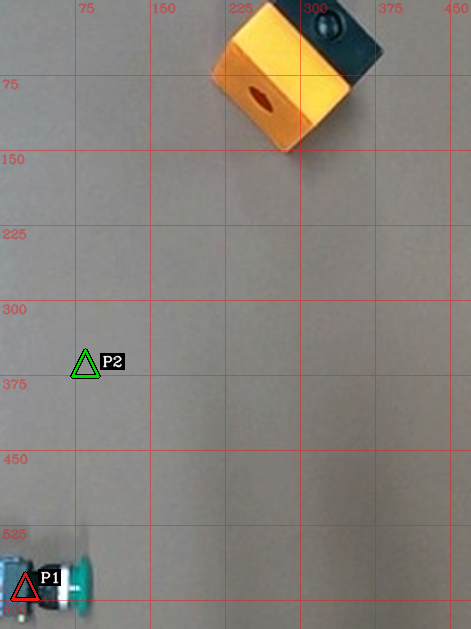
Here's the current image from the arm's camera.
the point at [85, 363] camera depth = 608mm
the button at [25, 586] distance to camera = 568mm
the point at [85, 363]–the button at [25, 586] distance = 148mm
